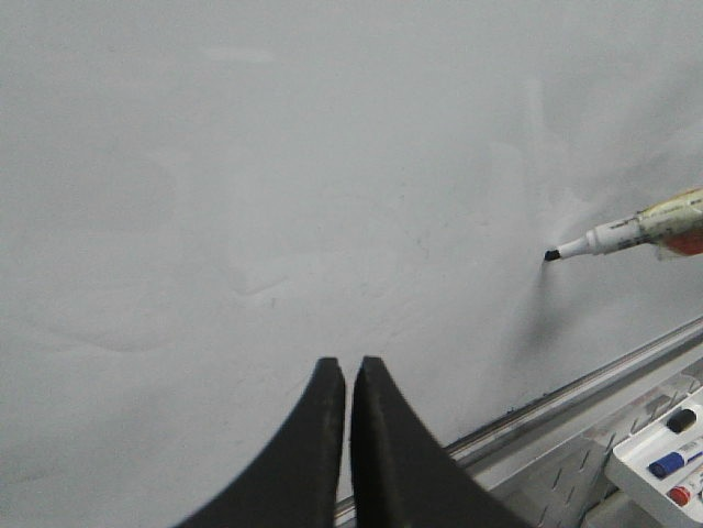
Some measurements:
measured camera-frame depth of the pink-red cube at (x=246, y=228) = can't see any pink-red cube
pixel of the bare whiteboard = (x=276, y=165)
